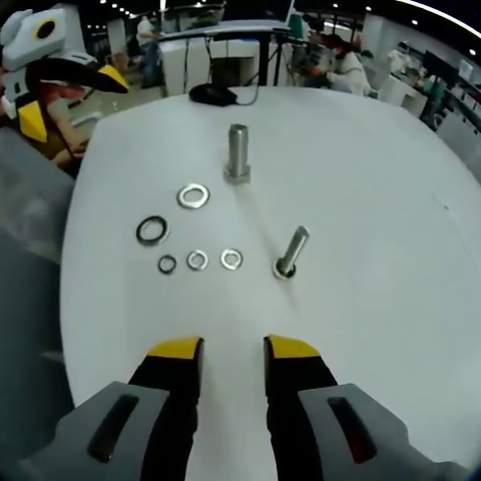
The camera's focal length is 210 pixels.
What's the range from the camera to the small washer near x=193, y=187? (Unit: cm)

23.3

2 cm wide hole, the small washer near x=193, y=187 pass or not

No

